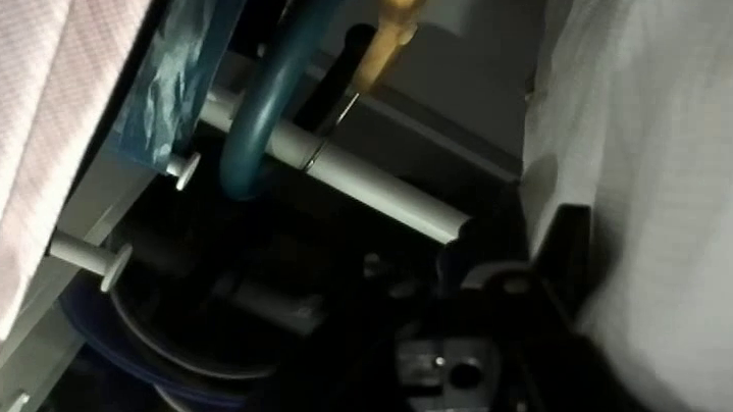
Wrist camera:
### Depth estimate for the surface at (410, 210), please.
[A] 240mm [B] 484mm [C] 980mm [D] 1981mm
B

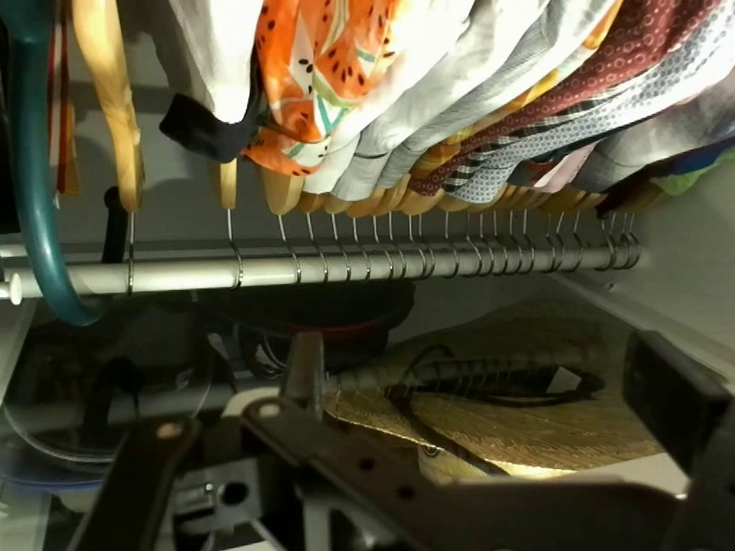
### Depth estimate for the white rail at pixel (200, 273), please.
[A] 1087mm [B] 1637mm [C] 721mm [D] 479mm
D

